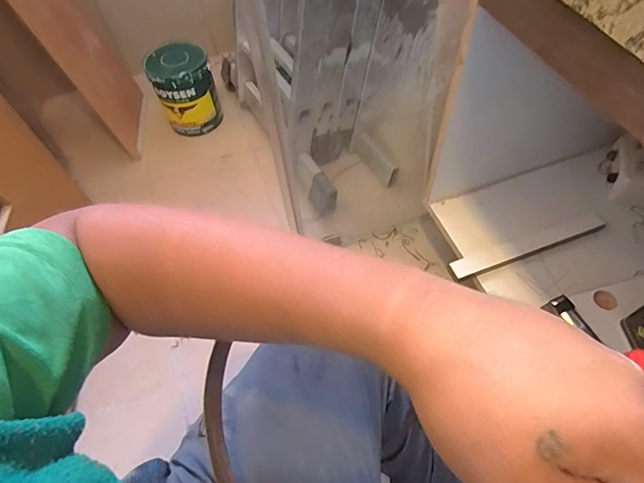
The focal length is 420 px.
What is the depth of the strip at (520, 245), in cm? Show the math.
Opposite edges: (452, 272), (601, 218)
True span ≈ 29.6 cm
Span in pixels = √((601 − 452)² + (272 − 218)²) = 158 px
Distance = focal length × true span ÷ span in pixels = 420 × 29.6 ÷ 158 = 78.7 cm
